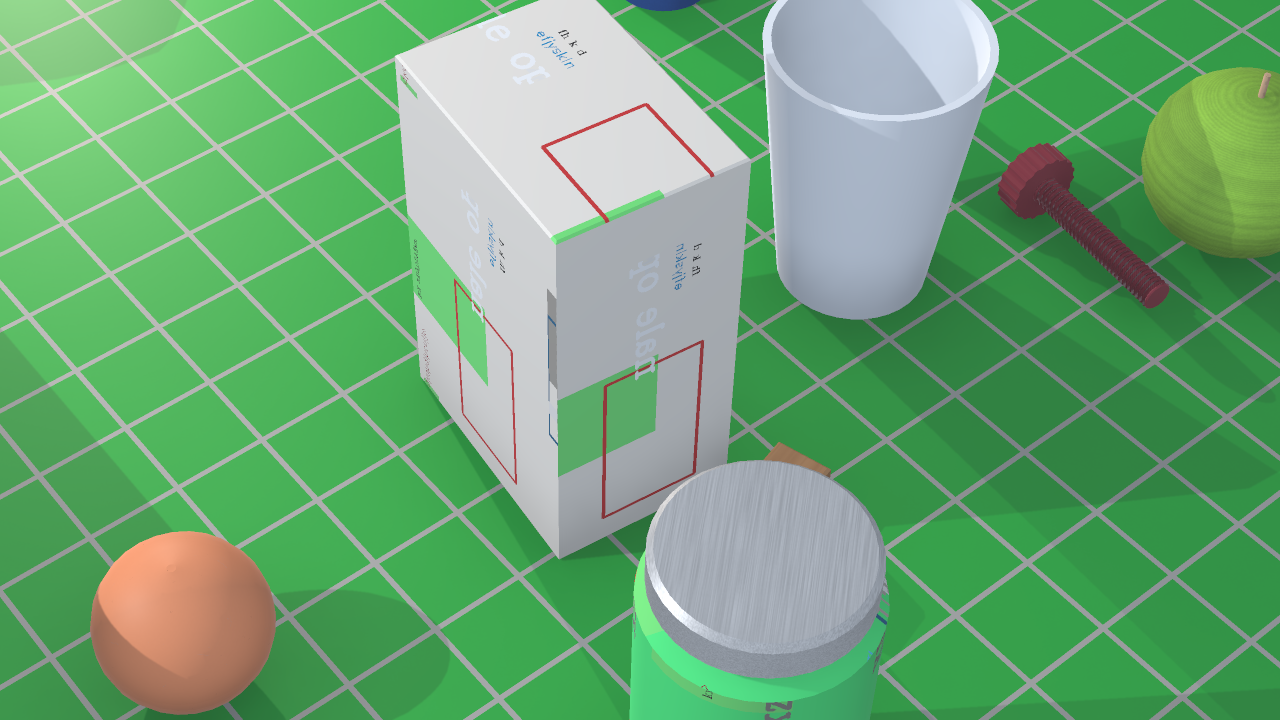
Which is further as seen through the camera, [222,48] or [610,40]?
[222,48]

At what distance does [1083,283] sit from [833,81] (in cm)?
12.4

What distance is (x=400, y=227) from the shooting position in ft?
2.78

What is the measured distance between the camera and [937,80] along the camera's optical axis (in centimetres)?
79.8

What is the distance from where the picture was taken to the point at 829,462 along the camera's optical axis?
2.540ft

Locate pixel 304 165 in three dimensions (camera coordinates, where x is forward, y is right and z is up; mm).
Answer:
(869, -132, 77)

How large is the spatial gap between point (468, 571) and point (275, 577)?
2.53 inches

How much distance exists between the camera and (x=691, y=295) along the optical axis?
0.68 m

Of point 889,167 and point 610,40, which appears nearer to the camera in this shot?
point 610,40

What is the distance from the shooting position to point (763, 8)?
93.9cm

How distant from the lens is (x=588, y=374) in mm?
681

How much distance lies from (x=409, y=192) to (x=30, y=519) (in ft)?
0.57

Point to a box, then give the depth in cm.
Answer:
(572,262), 64.0 cm

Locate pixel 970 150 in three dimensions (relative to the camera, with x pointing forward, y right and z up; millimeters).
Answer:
(883, 132, 84)

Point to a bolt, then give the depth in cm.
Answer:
(1049, 193), 84.1 cm

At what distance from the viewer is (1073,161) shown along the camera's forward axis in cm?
88.0

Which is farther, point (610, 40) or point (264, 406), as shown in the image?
point (264, 406)

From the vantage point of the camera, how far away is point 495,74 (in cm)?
67.8

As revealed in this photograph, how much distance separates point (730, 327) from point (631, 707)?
0.14 metres
